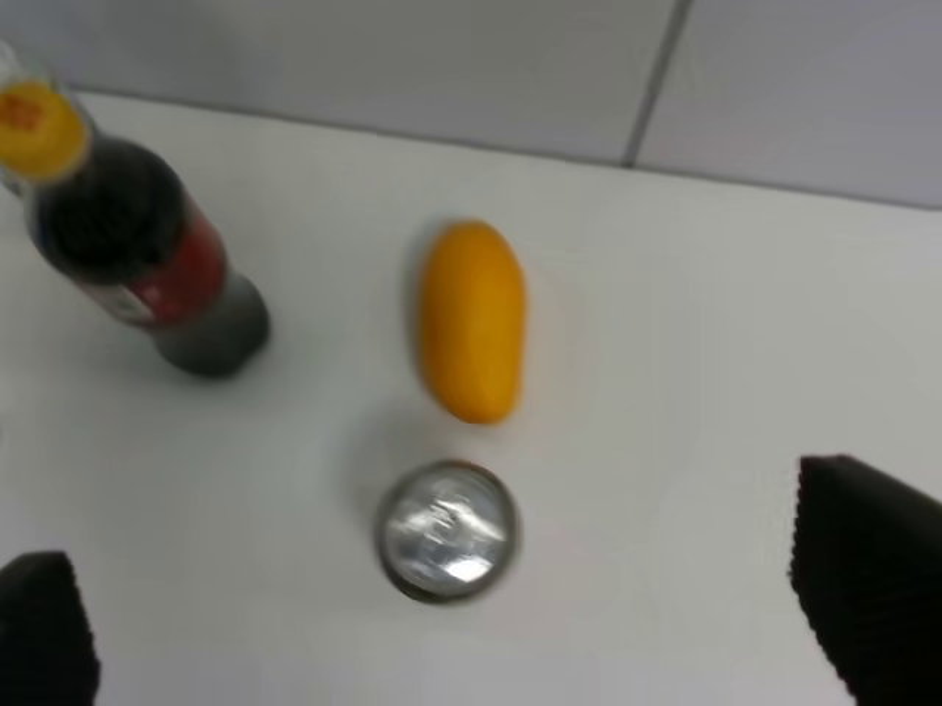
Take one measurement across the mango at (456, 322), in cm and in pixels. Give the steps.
Real span ~ 6.2 cm
Opposite edges: (417, 322), (526, 322)
Span in the image = 526 - 417 = 109 px
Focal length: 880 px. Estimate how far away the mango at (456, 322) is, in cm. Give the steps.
Distance = focal length * real span / span in the image = 880 * 6.2 / 109 = 50.1 cm
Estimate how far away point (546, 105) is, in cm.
52.2
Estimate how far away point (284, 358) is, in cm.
51.2
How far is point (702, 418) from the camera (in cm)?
49.9
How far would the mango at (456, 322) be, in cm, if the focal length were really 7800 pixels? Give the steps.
Distance = focal length * real span / span in the image = 7800 * 6.2 / 109 = 443.7 cm
